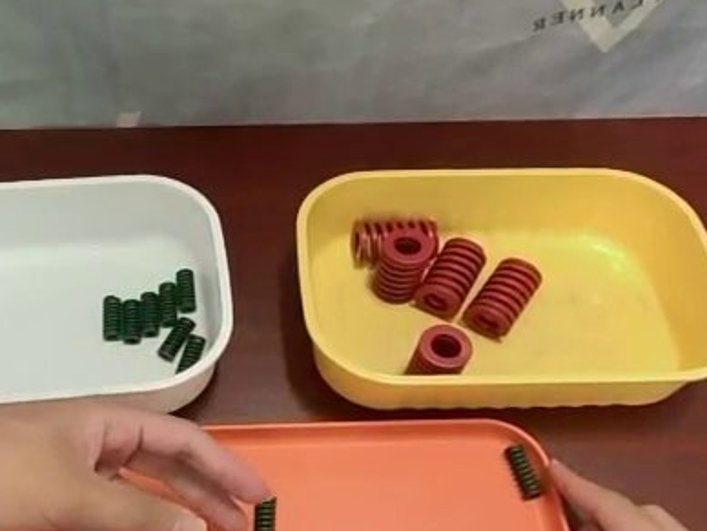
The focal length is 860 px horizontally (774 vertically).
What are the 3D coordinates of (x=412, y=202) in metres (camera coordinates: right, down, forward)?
(0.038, -0.046, 0.572)

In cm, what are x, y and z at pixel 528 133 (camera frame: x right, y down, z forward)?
(13.4, -11.4, 69.2)

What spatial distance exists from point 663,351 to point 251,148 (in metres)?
0.323

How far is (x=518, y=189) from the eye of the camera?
1.944ft

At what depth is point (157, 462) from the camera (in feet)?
1.321

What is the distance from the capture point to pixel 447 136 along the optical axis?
2.268ft

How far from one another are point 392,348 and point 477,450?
0.087 meters

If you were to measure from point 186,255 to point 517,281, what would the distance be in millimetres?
208

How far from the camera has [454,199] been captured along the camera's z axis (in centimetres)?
58.4

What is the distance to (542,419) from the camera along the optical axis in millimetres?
521

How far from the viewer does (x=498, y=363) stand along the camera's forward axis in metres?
0.525

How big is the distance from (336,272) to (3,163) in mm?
264

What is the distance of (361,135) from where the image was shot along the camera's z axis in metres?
0.681

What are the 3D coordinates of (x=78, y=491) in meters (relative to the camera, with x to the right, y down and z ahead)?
(-0.109, 0.100, 0.332)

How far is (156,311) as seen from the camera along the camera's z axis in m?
0.523

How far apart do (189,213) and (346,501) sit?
22.1 centimetres

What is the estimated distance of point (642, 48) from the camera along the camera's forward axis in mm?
632

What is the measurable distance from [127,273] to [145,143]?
154 millimetres
